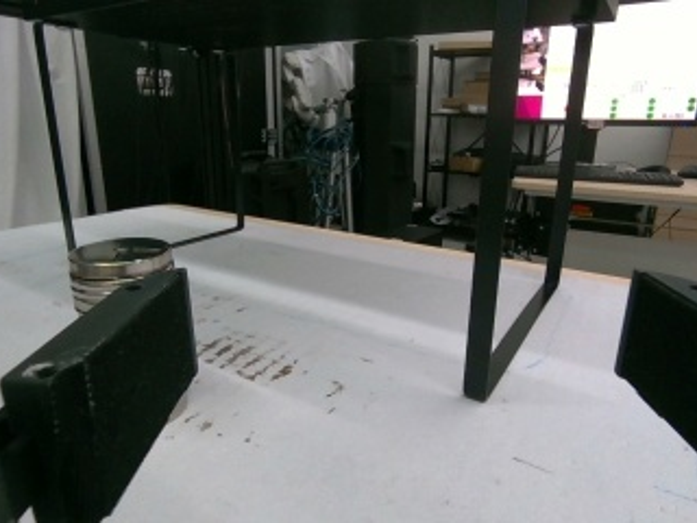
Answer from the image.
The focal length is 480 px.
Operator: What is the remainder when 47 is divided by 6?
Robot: The remainder is 5, because 6 times 7 is 42 and 47 minus 42 is 5.
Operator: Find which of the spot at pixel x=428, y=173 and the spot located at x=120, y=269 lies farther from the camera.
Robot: the spot at pixel x=428, y=173
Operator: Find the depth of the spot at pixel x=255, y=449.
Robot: It's about 20 cm away.
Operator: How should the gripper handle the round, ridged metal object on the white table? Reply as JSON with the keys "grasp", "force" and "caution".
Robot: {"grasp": "close the jaws on opposite sides of its body", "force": "gentle but firm", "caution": "avoid bumping the black frame legs when moving it"}
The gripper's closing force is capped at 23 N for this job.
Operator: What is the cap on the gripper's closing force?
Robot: 23 N
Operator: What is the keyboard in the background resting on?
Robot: The keyboard is resting on a desk in front of the lit screen.
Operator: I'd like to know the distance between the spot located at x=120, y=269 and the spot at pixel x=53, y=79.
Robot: They're about 191 cm apart.
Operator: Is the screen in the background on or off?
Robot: It is on.
